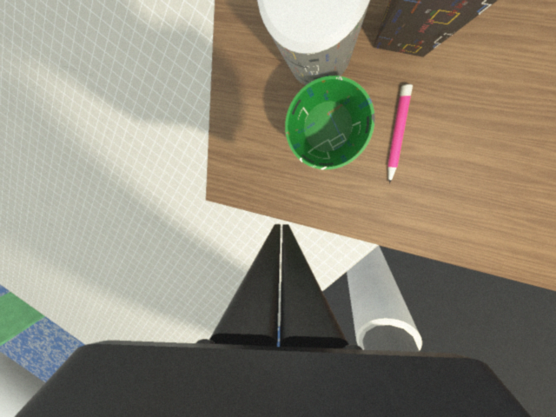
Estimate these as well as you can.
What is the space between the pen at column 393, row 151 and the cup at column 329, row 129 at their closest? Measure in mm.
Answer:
42
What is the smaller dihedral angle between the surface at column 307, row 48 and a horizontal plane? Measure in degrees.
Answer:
47
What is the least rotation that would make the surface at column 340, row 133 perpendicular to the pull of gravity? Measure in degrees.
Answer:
0
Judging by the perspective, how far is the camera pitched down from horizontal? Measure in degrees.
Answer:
66
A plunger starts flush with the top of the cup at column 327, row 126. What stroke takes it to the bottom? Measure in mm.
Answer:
68
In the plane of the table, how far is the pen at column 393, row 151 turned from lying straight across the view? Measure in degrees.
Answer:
89
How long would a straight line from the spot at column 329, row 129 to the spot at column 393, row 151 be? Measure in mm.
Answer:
76
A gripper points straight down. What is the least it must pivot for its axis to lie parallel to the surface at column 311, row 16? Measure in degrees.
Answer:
90
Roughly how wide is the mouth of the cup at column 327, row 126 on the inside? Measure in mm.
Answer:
71
